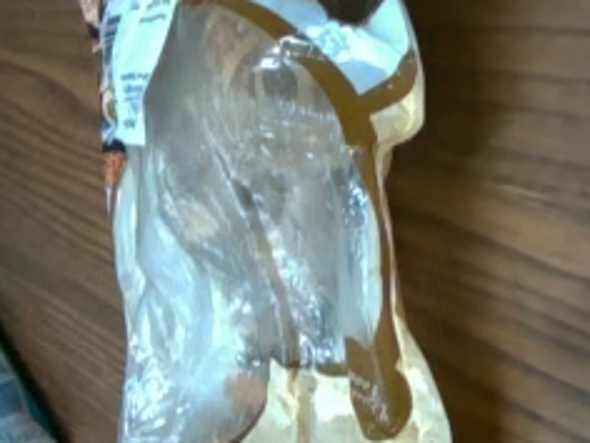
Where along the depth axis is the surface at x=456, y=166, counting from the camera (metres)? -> 0.171 metres
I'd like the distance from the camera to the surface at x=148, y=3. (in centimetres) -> 19.8 centimetres
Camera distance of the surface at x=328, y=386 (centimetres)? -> 18.0 centimetres
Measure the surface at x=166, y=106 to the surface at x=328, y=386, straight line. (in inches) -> 2.8 inches
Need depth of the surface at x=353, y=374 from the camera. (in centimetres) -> 17.1 centimetres
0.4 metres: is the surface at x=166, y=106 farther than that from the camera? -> no
